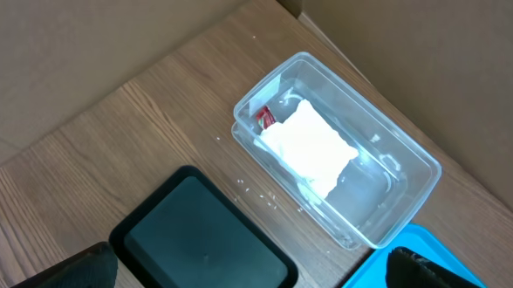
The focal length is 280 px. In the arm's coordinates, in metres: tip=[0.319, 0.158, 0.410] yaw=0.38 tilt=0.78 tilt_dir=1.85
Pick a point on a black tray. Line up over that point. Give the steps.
Black tray: pixel (198, 254)
Going straight down, the gripper lands at: (227, 253)
Error right in the picture ≈ -0.050 m
Error up in the picture ≈ -0.003 m
Picture right, in the arm's axes = (cos(yaw), sin(yaw)) = (cos(0.38), sin(0.38)) = (0.929, 0.371)
Picture up, in the arm's axes = (-sin(yaw), cos(yaw)) = (-0.371, 0.929)
Move = error right · picture right + error up · picture up = -0.050 · (0.929, 0.371) + (-0.003) · (-0.371, 0.929) = (-0.045, -0.021) m
New position = tip + move = (0.319, 0.158) + (-0.045, -0.021) = (0.274, 0.137) m
Distance to move = √((-0.045)² + (-0.021)²) = 0.050 m
Lined up already (within 0.02 m)? 0.050 ≥ 0.02, so no
